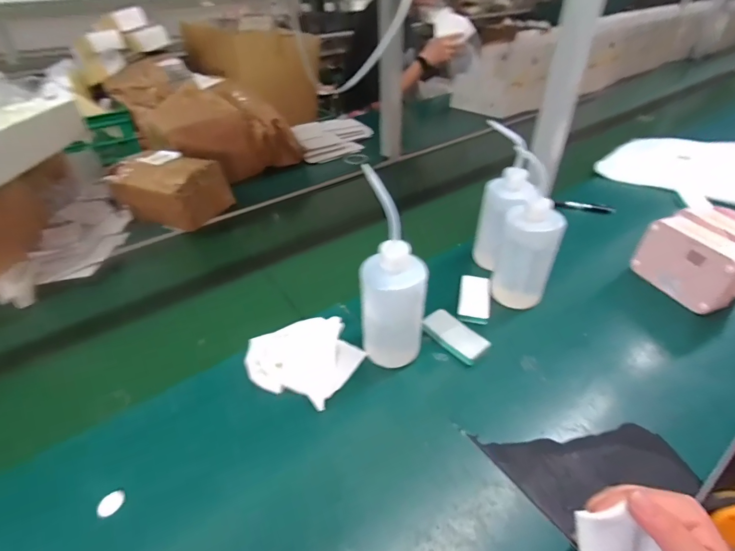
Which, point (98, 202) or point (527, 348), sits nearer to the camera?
point (527, 348)

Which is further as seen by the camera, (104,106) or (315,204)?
(104,106)

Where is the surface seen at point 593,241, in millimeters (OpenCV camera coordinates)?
(437, -66, 724)

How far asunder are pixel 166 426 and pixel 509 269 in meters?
0.487

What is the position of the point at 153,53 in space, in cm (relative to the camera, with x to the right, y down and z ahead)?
(-84.9, -88.1, 149.0)

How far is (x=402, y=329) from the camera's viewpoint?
0.470 m

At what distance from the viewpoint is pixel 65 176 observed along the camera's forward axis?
2.775 feet

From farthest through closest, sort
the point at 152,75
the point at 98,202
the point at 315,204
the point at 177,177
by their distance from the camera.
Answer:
the point at 152,75
the point at 315,204
the point at 98,202
the point at 177,177

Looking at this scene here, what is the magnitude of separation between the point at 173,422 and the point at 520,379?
424mm

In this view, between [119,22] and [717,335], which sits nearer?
[717,335]

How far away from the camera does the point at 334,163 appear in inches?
40.64

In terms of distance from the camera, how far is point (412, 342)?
1.602 feet

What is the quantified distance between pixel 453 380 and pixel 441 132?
1.385 metres

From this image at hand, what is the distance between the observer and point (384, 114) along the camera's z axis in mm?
992

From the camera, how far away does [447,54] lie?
157.4cm

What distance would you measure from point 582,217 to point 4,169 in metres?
1.060

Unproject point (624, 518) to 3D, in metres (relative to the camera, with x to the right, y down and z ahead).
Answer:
(0.196, 0.185, 0.286)

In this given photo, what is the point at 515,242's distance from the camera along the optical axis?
0.499 metres

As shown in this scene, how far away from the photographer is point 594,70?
1.521m

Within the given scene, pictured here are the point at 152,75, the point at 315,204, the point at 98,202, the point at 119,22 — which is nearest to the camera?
the point at 98,202

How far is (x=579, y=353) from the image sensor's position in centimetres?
52.0

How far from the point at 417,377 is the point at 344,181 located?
710 millimetres

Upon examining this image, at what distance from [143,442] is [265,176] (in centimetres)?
74.2
